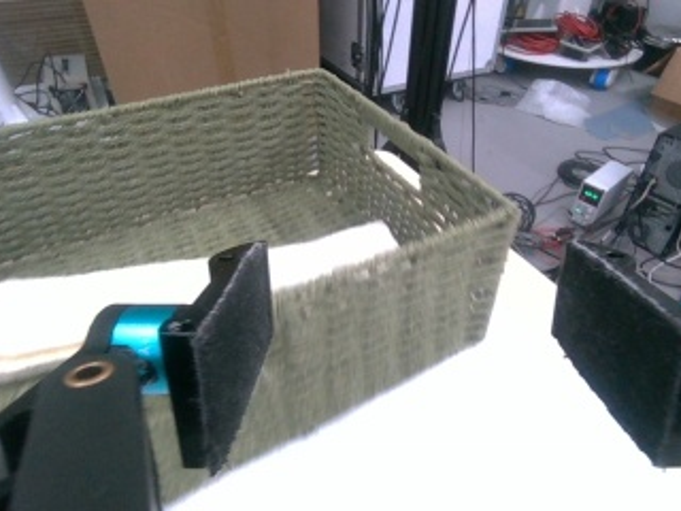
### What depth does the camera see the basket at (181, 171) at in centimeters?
42.3 cm

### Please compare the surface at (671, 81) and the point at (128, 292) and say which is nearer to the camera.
The point at (128, 292)

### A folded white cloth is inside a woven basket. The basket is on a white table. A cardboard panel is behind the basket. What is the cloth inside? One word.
Basket

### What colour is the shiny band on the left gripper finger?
Bright blue

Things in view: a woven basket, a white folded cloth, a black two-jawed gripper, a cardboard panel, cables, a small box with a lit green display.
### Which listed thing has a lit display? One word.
Box

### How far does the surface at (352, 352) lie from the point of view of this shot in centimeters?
26.3 cm

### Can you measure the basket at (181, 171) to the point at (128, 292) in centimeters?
13.0 cm

